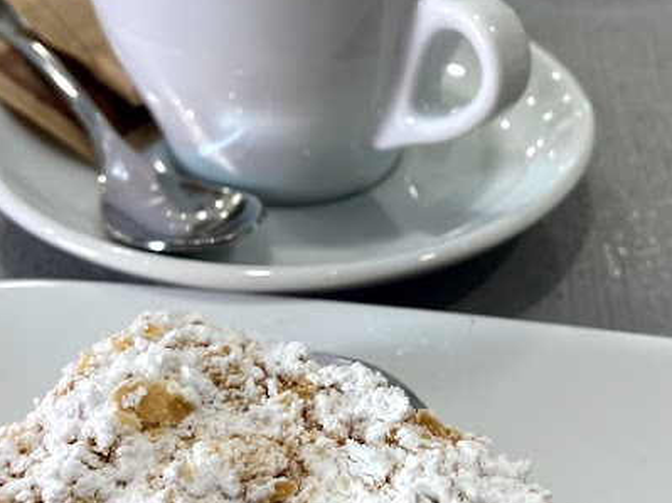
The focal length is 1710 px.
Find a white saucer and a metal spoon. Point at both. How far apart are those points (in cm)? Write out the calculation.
White saucer: at (332, 232), depth ~ 37.7 cm
Metal spoon: at (123, 169), depth ~ 37.7 cm
Difference in the image plane ~ 4.8 cm
Depth difference = 37.7 - 37.7 = 0.0 cm
Distance = sqrt(difference in the image plane**2 + depth difference**2) = sqrt(4.8**2 + 0.0**2) = 4.8 cm
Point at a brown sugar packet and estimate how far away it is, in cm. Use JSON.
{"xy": [81, 54], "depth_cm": 41.1}
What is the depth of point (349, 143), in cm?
37.9
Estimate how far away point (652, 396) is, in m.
0.316
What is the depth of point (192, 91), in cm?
37.1
